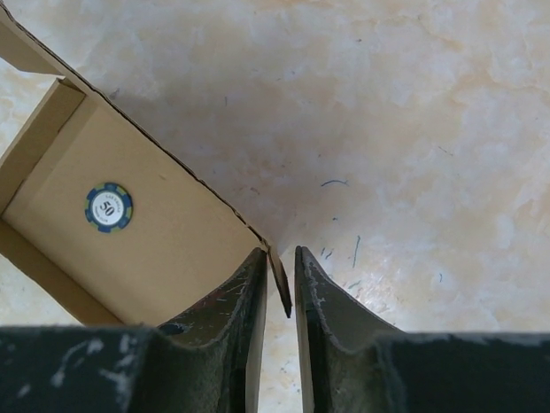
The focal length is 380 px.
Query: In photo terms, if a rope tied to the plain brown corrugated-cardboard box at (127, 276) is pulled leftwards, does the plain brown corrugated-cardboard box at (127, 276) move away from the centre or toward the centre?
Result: away from the centre
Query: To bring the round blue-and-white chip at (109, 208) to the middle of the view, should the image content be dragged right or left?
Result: right
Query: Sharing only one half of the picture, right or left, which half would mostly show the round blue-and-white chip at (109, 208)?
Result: left
